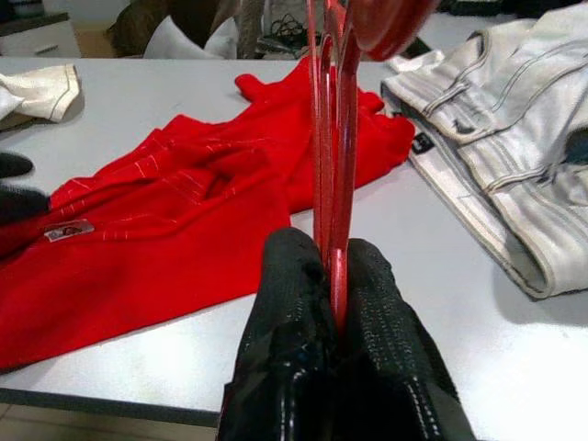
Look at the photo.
The straight-line distance between the surface at [187, 378] and the surface at [435, 360] is 6.8 inches.
Of the surface at [435, 360] and the surface at [509, 280], the one with the larger depth is the surface at [509, 280].
In camera coordinates, the surface at [187, 378] has a depth of 7.9 inches.
The range from the camera to the surface at [393, 285] is 2.8 inches.
